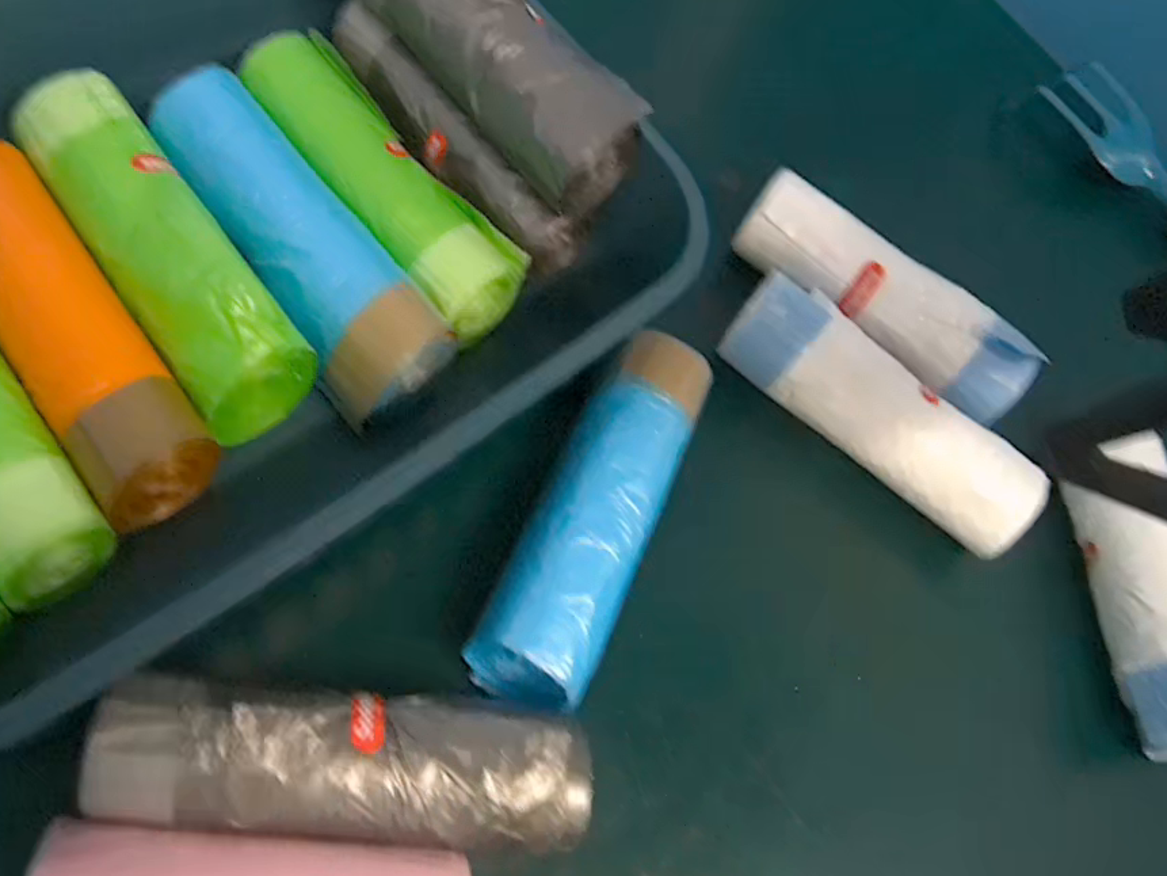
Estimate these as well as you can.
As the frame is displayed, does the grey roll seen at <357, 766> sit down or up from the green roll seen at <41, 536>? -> down
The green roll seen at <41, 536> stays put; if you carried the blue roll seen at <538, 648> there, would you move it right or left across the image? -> left
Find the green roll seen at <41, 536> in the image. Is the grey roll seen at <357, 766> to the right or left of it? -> right
